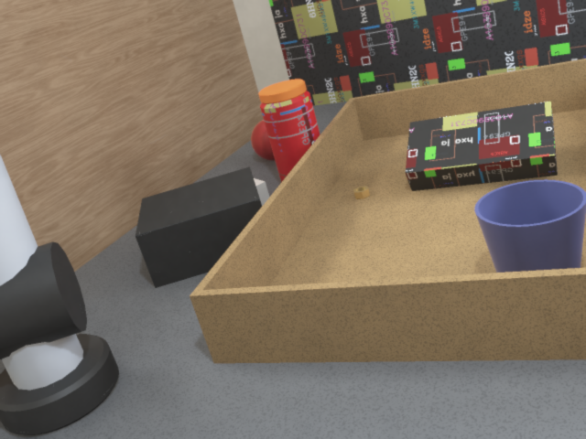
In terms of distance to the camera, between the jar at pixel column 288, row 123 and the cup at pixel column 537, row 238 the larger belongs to the jar.
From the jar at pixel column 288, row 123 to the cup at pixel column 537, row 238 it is 48.2 centimetres.
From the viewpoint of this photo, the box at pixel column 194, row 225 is 79.9 centimetres away.
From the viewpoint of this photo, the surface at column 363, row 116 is 111.0 centimetres away.
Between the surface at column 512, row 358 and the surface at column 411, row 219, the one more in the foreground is the surface at column 512, row 358.
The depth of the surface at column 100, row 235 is 108.9 centimetres.
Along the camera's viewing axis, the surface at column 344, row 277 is 71.9 centimetres out.
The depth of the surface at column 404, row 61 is 134.9 centimetres.
